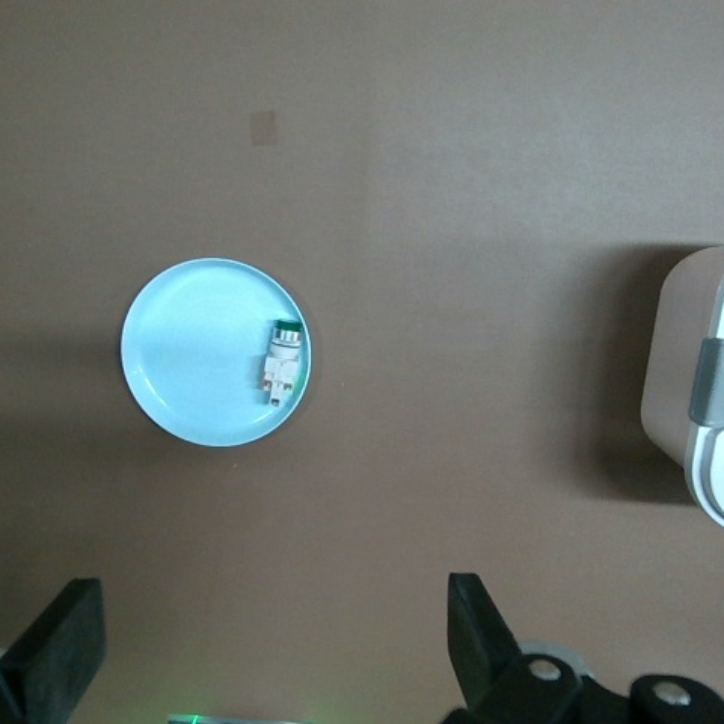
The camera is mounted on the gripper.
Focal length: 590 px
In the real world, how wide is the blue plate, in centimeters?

Roughly 18.5 centimetres.

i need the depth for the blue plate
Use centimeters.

Roughly 57.5 centimetres.

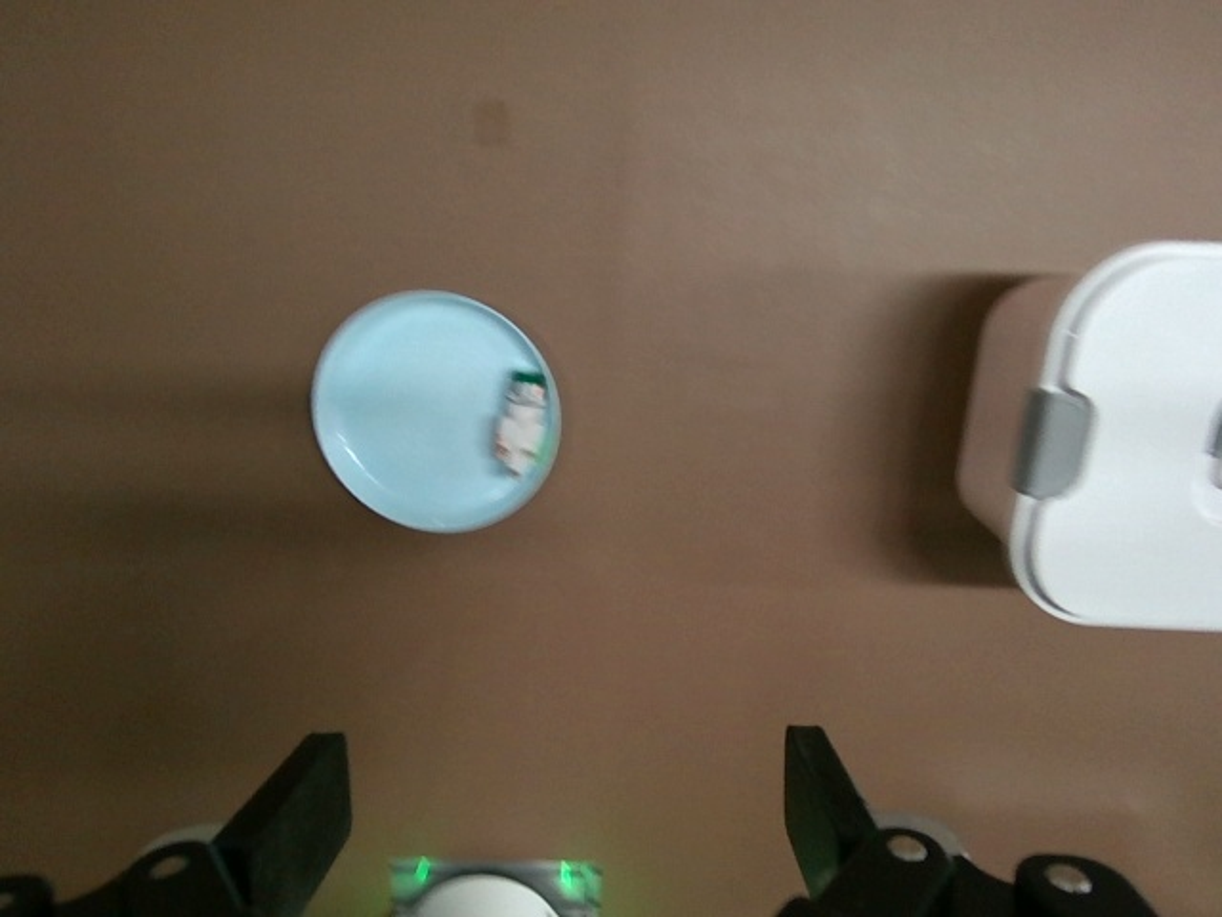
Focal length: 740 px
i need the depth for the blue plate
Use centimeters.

Roughly 57.2 centimetres.

